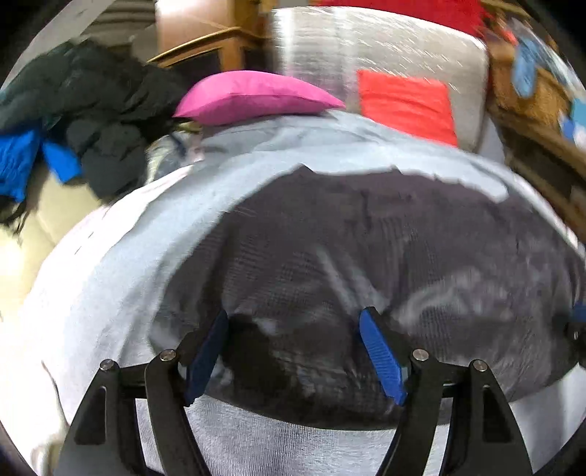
[request] camera to the spot at pixel <119, 204> distance pls
I need it in centimetres.
[reply] Roughly 38.1 centimeters
[request] Checking: how far is the spot at pixel <148, 372> from the spot at pixel <405, 74>? I need it in centimetres.
[reply] Roughly 110.4 centimeters
[request] What is the range offset of the spot at pixel <405, 74> behind the spot at pixel <244, 243>? I need it in centimetres.
[reply] Roughly 47.5 centimeters
[request] At what distance from the camera does the spot at pixel <173, 403> appear? I need it in centimetres.
[reply] Roughly 4.6 centimeters
[request] what's the real distance the spot at pixel <173, 403> to the spot at pixel <119, 204>
I need it in centimetres.
[reply] Roughly 50.4 centimeters
